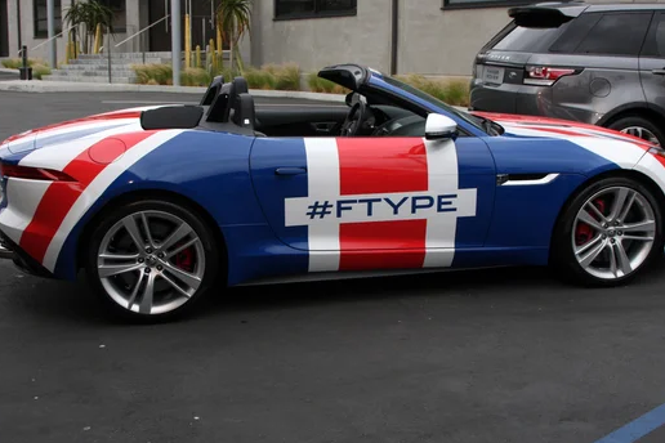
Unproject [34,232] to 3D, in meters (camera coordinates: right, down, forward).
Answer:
(-1.55, 0.06, 4.95)

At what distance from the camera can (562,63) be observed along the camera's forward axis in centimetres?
852

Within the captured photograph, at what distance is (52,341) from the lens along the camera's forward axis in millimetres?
4802

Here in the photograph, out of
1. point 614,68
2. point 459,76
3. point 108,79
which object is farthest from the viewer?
point 108,79

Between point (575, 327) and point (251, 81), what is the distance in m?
19.7

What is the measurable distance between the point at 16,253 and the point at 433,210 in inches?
89.9

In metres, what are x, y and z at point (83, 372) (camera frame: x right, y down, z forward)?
(-1.14, 0.69, 4.35)

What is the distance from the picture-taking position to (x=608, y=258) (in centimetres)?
573

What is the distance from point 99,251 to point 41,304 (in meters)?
0.78

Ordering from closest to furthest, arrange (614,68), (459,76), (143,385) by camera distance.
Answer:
(143,385) < (614,68) < (459,76)

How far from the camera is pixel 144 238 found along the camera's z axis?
4996mm

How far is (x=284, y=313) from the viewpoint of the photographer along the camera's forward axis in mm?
5285

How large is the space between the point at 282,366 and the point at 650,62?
5.62m

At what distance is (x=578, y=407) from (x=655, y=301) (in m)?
1.81

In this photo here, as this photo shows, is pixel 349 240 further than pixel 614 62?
No

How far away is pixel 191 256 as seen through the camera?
5.11 m

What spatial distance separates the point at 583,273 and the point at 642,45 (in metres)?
3.82

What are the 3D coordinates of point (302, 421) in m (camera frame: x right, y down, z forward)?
(-0.12, 0.79, 3.77)

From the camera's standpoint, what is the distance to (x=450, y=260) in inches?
217

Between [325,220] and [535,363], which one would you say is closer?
[535,363]

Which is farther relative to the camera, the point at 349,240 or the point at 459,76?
the point at 459,76

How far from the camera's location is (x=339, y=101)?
20424mm

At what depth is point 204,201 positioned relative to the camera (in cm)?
502
